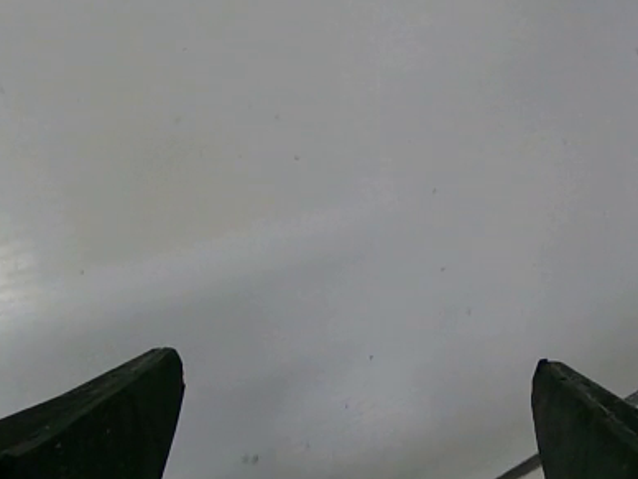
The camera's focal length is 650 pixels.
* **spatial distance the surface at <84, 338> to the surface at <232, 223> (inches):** 4
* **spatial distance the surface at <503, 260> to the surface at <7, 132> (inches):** 12
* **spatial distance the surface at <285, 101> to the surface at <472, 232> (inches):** 6
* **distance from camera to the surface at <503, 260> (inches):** 17
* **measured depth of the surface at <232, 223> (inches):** 14
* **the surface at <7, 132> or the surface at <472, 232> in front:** surface at <7, 132>
